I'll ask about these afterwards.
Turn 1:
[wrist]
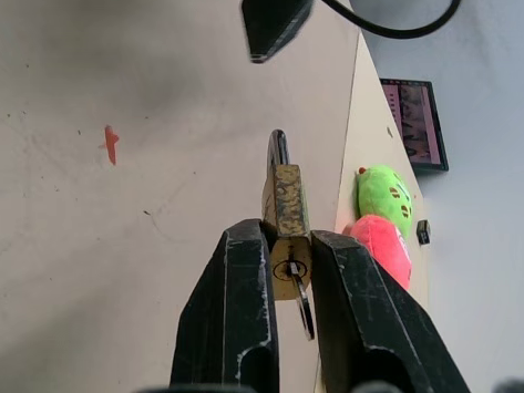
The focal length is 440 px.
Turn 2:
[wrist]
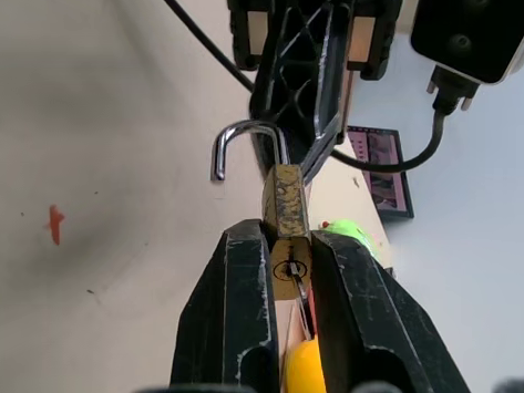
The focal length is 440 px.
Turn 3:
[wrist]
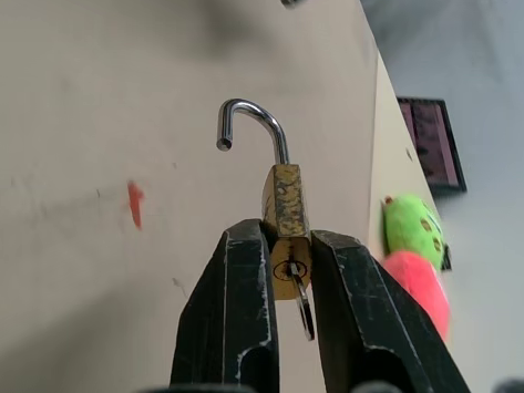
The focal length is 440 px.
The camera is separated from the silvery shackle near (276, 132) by 144mm.
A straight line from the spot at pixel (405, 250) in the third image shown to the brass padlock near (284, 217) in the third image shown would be 314mm long.
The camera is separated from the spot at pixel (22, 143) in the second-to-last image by 182mm.
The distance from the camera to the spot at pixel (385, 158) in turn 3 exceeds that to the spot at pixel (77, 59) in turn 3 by 349mm.
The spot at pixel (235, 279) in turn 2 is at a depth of 72mm.
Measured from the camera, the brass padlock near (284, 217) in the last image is 103mm away.
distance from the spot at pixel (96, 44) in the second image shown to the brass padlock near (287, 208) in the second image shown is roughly 185mm
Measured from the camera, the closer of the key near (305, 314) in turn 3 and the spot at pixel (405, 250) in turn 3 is the key near (305, 314) in turn 3.
